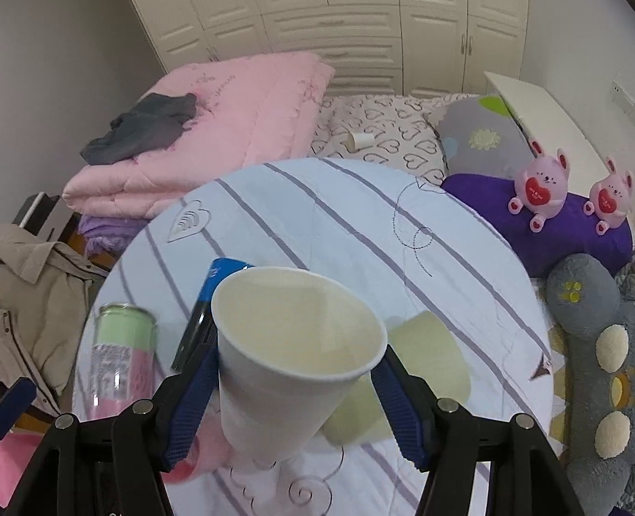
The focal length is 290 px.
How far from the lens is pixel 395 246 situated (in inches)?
11.46

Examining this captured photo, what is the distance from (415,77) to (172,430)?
192.3cm

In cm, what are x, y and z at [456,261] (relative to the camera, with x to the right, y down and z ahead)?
(14.2, 0.2, 27.1)

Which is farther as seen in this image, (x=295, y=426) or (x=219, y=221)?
(x=219, y=221)

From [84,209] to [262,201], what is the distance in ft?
3.287

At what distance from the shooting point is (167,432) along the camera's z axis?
0.058 m

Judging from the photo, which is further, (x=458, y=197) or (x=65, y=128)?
(x=65, y=128)

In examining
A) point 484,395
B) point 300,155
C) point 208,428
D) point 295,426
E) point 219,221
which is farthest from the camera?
point 300,155

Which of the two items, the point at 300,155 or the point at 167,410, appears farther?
the point at 300,155

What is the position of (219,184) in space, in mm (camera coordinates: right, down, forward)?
(-135, -105, 379)

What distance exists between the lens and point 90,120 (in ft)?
5.753

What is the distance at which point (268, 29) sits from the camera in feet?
4.247

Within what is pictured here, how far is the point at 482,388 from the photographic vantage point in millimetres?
204

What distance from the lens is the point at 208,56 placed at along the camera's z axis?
1452mm

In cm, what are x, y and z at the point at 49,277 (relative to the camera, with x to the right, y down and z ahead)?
(-75.4, 4.1, 55.5)

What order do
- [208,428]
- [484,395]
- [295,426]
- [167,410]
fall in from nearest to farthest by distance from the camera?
[167,410] → [295,426] → [208,428] → [484,395]

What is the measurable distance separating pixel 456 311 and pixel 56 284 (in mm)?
941

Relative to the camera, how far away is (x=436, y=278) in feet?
0.870

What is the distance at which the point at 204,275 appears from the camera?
30.3 cm

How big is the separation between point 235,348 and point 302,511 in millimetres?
192

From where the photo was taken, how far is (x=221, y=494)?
0.178m

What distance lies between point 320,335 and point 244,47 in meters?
1.913

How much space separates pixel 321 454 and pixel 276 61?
1.346 metres
